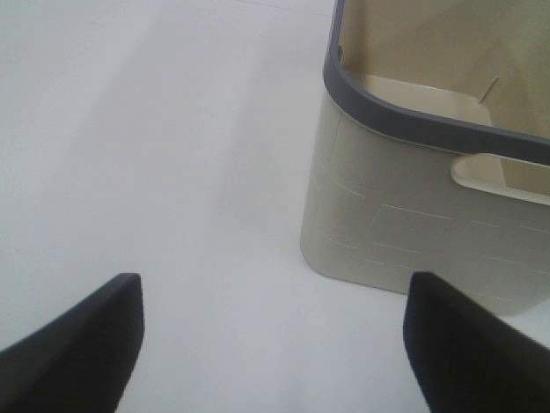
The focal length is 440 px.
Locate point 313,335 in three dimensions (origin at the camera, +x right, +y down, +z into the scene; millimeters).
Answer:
(32, 106, 370)

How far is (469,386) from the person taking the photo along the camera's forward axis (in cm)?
9.0

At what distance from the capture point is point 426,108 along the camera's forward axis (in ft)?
1.858

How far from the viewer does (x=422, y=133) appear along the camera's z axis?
23.0 centimetres

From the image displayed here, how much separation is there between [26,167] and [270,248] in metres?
0.255

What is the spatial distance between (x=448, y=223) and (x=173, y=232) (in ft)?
0.790

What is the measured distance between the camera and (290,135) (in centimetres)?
50.6

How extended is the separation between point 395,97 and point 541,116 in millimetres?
172

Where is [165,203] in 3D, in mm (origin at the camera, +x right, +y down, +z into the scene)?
(-107, -3, 431)

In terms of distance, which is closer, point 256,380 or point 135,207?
point 256,380

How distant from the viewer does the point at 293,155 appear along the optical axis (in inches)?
19.16

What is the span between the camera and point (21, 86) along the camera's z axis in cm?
50.3

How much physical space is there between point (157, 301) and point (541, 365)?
333 millimetres

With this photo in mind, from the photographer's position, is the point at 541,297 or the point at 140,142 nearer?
the point at 541,297

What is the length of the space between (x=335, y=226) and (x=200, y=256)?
136 mm

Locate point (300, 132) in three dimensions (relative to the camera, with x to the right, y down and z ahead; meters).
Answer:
(0.030, -0.086, 0.509)

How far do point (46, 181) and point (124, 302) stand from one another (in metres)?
0.378

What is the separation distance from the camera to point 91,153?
457 millimetres

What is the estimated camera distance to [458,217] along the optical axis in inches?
11.29

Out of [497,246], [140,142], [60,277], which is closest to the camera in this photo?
[497,246]

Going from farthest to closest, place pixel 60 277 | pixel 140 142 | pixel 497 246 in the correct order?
pixel 140 142, pixel 60 277, pixel 497 246

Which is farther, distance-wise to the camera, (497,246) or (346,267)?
(346,267)

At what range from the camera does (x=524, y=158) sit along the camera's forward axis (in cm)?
23.1
